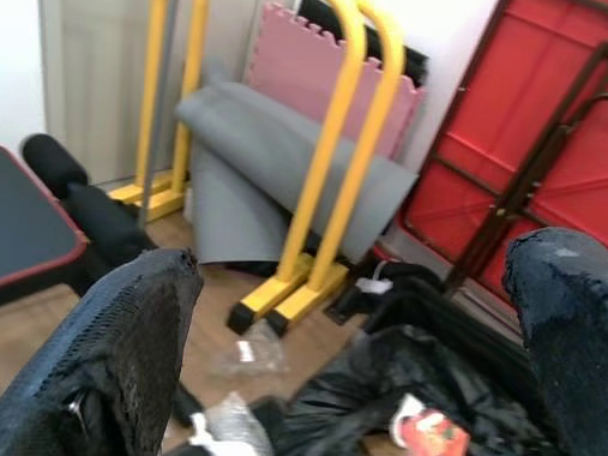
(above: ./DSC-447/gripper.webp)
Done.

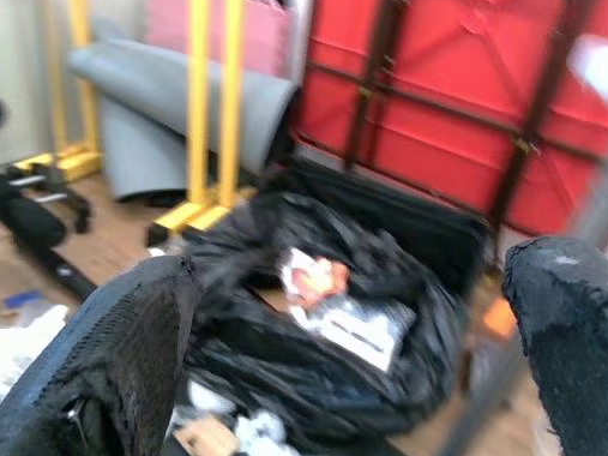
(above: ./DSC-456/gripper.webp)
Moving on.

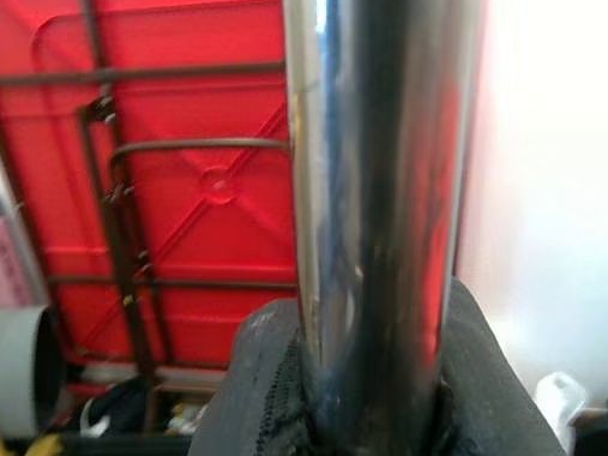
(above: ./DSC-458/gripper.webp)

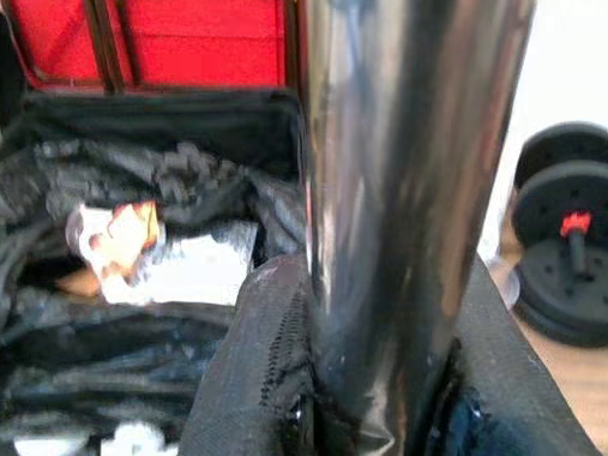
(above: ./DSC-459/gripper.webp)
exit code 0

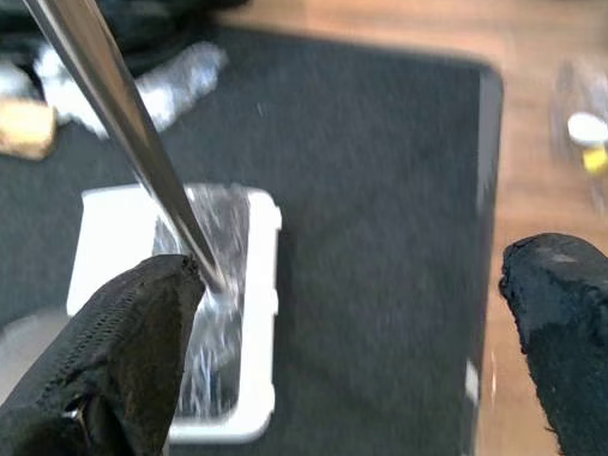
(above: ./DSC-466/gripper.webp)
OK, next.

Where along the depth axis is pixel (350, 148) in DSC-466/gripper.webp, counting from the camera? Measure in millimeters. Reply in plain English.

Close to 619 mm.

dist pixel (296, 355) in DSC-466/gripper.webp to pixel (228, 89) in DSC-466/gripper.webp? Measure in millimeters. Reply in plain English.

Somewhere around 359 mm.

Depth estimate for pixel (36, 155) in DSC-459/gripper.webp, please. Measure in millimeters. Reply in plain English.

It's 742 mm away.

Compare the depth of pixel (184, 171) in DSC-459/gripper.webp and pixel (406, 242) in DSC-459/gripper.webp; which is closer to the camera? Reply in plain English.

Closer: pixel (406, 242) in DSC-459/gripper.webp

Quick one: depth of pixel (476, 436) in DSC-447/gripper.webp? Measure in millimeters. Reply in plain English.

842 mm from the camera.

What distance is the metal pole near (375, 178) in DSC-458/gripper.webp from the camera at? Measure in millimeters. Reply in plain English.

72 mm.

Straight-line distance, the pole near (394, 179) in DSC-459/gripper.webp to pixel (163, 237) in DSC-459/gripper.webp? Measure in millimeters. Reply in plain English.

The distance is about 694 mm.

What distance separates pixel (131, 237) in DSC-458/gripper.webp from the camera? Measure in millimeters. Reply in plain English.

911 mm.

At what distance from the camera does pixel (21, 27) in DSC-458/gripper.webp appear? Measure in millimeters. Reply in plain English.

Pixel (21, 27) in DSC-458/gripper.webp sits about 805 mm away.

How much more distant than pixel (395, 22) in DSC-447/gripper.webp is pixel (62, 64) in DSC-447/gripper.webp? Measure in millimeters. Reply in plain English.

163 mm farther.

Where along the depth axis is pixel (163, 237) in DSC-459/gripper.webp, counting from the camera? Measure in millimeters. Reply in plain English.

About 727 mm.

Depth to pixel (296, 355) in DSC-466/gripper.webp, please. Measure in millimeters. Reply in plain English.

Roughly 529 mm.

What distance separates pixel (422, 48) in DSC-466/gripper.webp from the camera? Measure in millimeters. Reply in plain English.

Its depth is about 685 mm.

